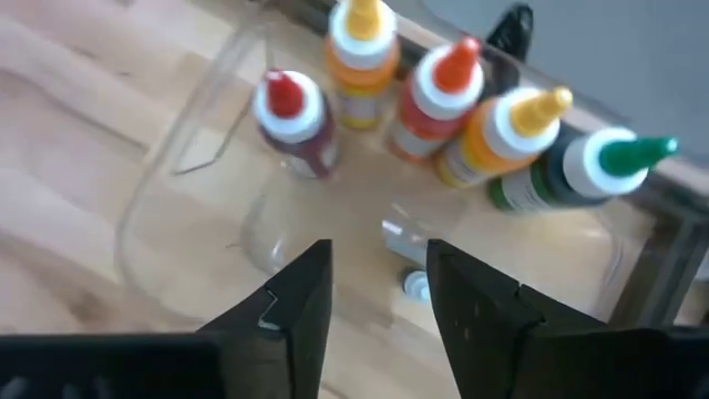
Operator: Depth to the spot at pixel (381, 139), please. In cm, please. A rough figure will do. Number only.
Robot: 25
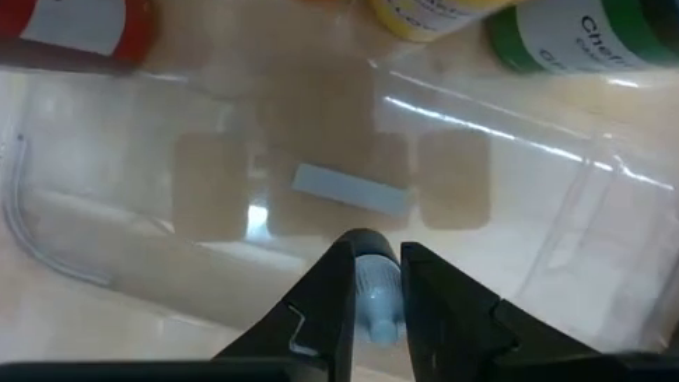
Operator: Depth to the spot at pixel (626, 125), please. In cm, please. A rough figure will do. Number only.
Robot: 15
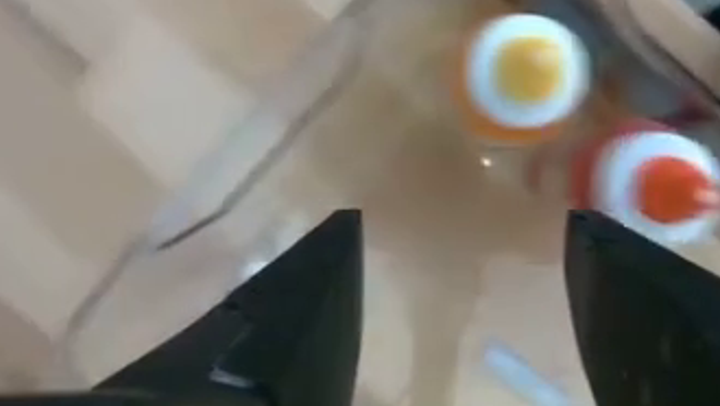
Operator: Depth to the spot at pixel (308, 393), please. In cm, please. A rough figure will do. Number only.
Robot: 7
